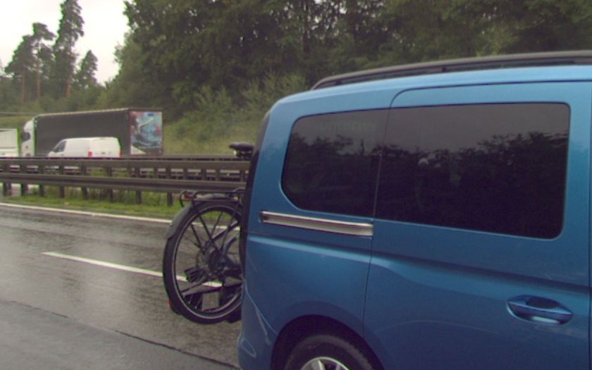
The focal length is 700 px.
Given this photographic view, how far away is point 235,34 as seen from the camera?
64382mm

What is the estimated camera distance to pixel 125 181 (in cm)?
1935

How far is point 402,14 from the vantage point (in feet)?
196

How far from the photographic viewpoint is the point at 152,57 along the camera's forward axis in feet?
242

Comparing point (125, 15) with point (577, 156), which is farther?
point (125, 15)

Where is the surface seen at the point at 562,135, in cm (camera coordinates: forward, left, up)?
(242, -94, 17)

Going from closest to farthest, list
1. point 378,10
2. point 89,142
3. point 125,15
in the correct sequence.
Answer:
point 89,142 → point 378,10 → point 125,15

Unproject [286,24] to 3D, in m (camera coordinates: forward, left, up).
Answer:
(62.59, 0.80, 14.09)

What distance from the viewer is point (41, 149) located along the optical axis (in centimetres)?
3360

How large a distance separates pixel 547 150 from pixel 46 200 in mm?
20515

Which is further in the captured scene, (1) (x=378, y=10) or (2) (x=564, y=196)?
(1) (x=378, y=10)

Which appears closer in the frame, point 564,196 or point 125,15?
point 564,196

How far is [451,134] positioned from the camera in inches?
107

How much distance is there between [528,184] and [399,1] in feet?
166

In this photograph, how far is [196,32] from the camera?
68.3 metres

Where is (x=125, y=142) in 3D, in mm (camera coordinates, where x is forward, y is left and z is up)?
(33211, 7930, 1978)

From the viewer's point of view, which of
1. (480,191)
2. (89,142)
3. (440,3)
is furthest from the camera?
(440,3)

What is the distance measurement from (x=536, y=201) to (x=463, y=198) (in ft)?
0.86

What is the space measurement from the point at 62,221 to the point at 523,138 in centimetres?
1884

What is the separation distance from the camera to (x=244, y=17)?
215 ft

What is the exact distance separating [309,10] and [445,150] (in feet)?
219

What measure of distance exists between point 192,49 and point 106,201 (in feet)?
170

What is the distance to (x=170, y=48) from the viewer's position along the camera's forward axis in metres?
70.2
